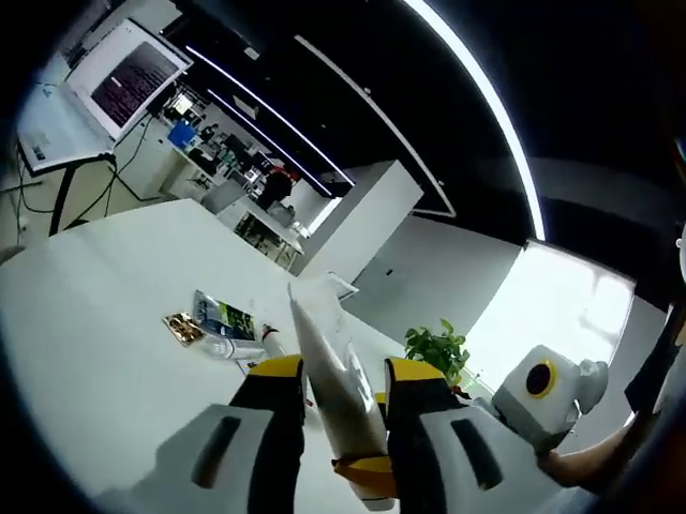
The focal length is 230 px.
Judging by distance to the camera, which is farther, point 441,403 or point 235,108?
point 235,108

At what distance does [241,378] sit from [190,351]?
0.098 metres

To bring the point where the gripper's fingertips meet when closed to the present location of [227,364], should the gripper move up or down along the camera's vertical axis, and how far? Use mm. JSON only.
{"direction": "down", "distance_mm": 133}

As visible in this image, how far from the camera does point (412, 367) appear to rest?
0.093 meters

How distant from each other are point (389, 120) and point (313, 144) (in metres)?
2.747

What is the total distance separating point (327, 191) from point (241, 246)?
5.336 meters

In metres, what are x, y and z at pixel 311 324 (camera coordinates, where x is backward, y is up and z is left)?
(-0.082, -0.026, 0.014)

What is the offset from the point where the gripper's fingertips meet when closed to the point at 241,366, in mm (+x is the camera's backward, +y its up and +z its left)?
(-208, -144, 183)

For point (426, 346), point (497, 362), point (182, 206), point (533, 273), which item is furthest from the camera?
point (533, 273)

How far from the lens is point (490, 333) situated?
6.890 feet

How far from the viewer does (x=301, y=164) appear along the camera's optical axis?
6.058 metres

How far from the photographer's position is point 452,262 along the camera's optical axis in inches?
120.96

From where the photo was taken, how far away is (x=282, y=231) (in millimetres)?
2905

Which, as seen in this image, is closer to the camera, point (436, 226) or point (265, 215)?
point (265, 215)

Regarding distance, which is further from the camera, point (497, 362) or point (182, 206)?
point (497, 362)

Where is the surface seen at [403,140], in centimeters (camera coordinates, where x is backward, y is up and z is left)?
(-264.5, 152.5, -74.4)

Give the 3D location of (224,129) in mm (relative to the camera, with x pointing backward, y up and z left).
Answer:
(-4864, 3531, 3400)

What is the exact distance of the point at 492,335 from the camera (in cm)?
207.0

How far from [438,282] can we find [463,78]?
8.583ft

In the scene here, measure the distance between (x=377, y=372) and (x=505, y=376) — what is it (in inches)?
76.76

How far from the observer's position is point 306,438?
0.894ft

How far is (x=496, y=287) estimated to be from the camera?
7.725 ft

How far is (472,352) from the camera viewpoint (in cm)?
213.3

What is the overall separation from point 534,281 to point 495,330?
0.774 meters

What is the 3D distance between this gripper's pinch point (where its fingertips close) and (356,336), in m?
0.999

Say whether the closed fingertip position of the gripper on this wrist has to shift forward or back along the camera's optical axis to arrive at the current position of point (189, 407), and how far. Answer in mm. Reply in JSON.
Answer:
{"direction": "forward", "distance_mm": 56}

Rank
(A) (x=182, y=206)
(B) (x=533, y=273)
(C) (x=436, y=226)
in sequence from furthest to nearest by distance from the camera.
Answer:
(C) (x=436, y=226) → (B) (x=533, y=273) → (A) (x=182, y=206)
